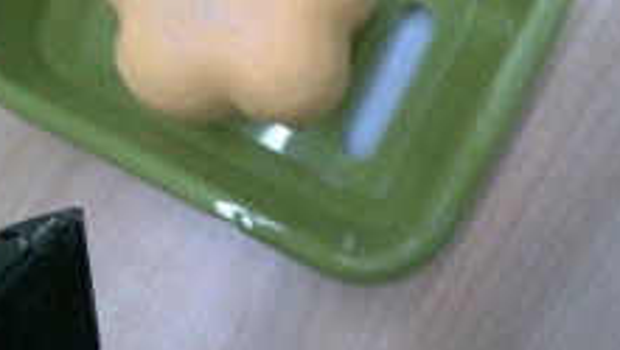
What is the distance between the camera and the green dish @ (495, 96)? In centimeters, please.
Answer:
12.4
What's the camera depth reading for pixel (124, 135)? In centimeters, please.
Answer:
13.5
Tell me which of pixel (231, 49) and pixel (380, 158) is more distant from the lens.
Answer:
pixel (380, 158)
